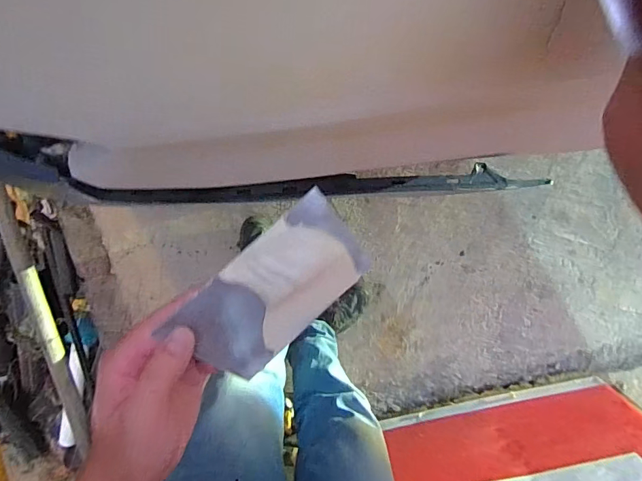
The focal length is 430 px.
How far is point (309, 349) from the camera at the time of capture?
3.648 feet

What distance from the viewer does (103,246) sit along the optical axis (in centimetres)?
131.3

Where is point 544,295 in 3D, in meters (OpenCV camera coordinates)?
(0.671, 0.163, 1.335)

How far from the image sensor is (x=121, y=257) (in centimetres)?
132.7

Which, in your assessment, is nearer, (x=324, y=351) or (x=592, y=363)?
(x=324, y=351)

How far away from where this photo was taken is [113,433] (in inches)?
10.56

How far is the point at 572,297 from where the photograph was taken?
1331 millimetres

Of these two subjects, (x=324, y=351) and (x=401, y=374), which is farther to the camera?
(x=401, y=374)

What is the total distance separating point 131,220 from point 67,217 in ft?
0.626

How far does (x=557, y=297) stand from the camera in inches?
52.63

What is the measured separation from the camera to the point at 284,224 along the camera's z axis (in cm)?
29.2

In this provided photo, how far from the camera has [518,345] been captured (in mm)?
1373

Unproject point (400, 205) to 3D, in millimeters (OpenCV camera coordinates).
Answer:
(234, -106, 1281)

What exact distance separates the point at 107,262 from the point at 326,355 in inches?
29.60

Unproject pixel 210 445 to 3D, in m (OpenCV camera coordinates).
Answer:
(-0.160, 0.293, 0.648)

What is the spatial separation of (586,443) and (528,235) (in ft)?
1.756

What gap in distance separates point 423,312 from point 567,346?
0.456m

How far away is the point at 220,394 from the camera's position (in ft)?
2.458

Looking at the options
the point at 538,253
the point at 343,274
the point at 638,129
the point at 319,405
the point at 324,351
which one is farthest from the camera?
the point at 538,253

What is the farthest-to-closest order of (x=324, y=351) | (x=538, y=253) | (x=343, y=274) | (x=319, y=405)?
(x=538, y=253) → (x=324, y=351) → (x=319, y=405) → (x=343, y=274)

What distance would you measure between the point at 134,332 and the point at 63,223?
3.910 ft

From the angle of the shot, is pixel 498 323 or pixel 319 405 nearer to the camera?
pixel 319 405

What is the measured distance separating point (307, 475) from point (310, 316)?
0.500 m
